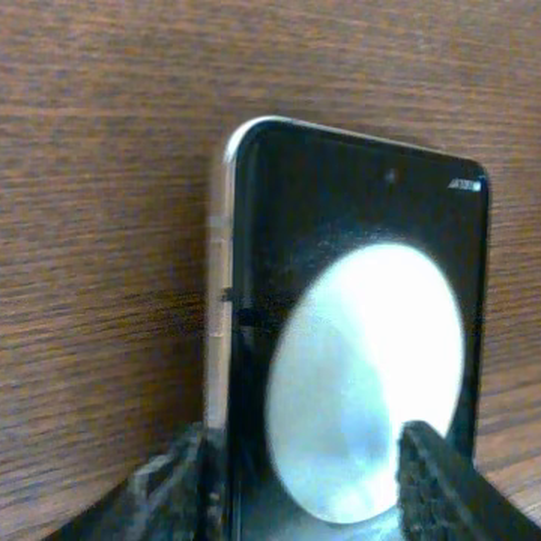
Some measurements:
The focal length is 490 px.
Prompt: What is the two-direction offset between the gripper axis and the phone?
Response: Right: 0.7 cm and up: 4.0 cm

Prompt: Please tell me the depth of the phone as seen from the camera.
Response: 9.3 cm

